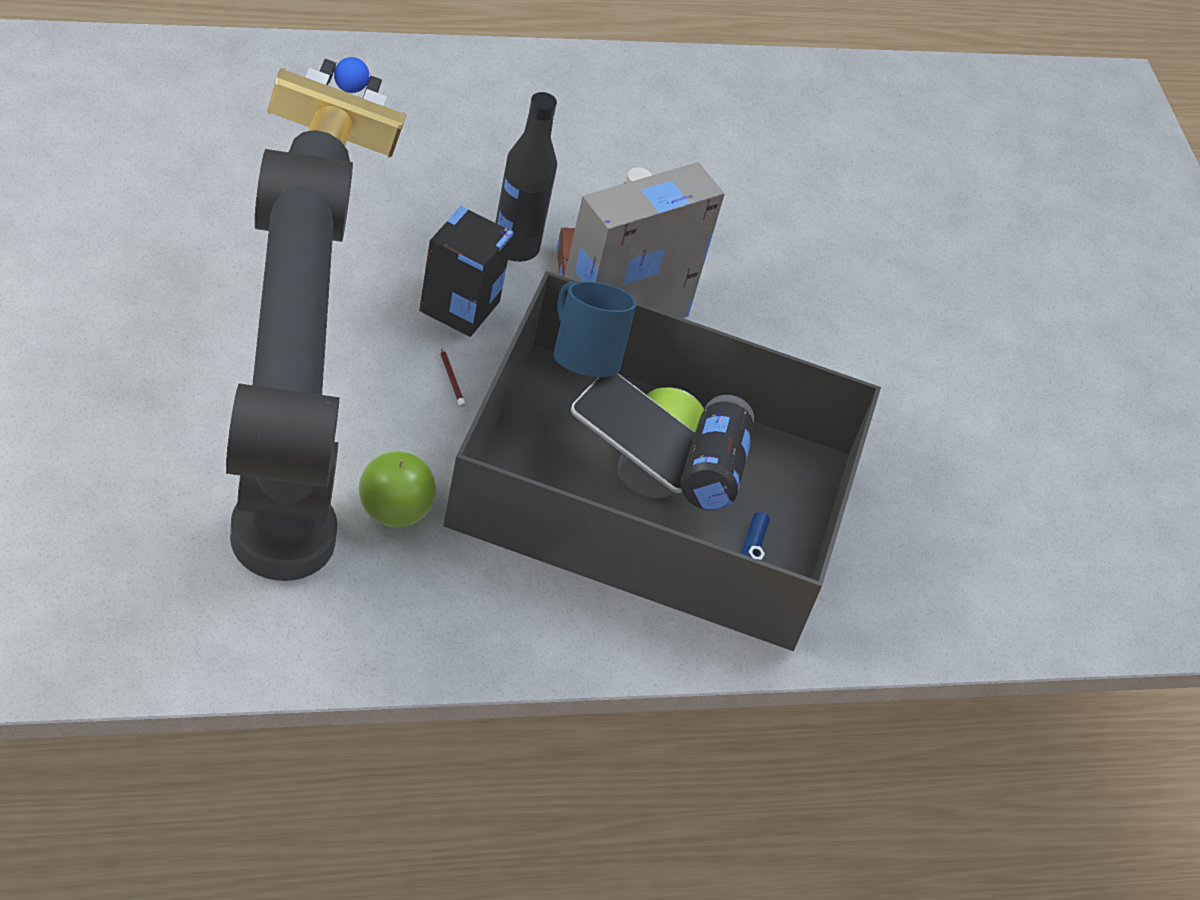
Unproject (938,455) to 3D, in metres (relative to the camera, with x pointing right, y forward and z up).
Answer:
(0.398, 2.368, -0.006)

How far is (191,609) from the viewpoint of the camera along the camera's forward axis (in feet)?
6.742

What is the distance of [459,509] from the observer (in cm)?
214.8

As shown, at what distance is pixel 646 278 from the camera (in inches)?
91.82

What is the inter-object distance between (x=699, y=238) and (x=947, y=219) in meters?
0.464

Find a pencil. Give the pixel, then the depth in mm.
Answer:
(452, 378), 2305 mm

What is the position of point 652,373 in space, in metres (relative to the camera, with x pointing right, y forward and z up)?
(0.061, 2.343, 0.089)

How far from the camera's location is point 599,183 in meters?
2.569

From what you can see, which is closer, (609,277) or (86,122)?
(609,277)

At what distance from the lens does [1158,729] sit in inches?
118.53

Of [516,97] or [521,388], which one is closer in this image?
[521,388]

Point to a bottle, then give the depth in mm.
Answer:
(529, 180), 2352 mm

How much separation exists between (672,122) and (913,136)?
1.105 ft

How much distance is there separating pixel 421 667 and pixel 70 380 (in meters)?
0.525

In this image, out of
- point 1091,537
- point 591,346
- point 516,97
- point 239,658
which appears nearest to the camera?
point 239,658

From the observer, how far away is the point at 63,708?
1.958 metres

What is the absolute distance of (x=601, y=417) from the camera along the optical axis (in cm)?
219.3

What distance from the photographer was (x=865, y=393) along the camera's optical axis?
2263 millimetres

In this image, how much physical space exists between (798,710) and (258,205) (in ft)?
4.075
